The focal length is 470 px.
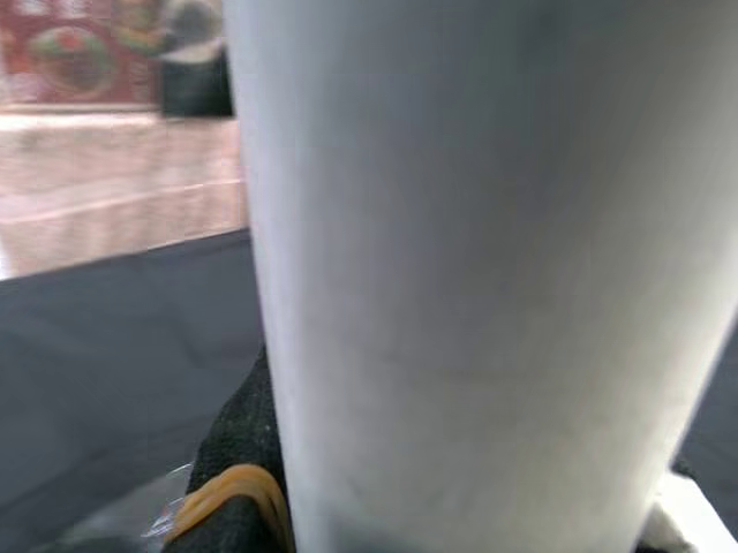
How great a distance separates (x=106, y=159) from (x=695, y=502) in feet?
2.36

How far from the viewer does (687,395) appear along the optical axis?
55 millimetres

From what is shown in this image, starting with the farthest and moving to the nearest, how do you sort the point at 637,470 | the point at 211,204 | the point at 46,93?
the point at 211,204 → the point at 46,93 → the point at 637,470

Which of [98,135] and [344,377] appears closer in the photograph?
[344,377]

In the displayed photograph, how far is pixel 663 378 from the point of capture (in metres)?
0.05

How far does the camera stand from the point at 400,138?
0.04 meters

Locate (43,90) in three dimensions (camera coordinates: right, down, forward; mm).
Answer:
(-403, -228, 574)

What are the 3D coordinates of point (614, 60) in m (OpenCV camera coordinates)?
(0.019, -0.017, 0.036)

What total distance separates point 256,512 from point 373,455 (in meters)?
0.02

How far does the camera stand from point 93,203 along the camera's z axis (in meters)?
0.65

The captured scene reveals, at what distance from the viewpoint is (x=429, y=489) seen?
2.22 inches

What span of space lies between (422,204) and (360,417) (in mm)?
27

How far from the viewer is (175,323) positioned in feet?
1.05

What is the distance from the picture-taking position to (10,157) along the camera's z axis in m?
0.57

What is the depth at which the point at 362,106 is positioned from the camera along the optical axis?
0.137 ft

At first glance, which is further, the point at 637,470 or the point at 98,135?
the point at 98,135

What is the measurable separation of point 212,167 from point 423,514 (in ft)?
2.42

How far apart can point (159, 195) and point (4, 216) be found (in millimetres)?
190

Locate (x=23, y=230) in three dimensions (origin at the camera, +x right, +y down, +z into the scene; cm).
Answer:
(-46.0, -5.9, 61.9)

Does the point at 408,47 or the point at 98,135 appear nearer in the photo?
the point at 408,47

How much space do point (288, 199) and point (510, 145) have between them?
2.4cm

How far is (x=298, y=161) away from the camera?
0.157 ft

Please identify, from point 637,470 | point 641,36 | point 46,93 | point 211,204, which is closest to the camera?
point 641,36
